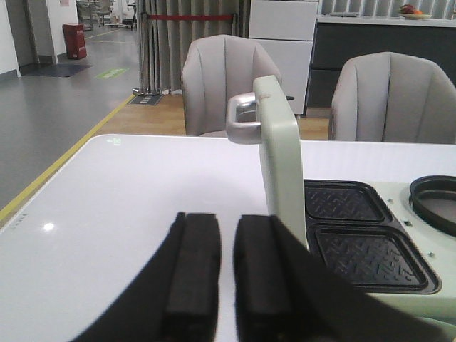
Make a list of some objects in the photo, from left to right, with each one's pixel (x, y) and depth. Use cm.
- beige chair: [216, 69]; 169.7 cm
- beige chair: [385, 96]; 135.7 cm
- round black pan: [433, 198]; 55.7 cm

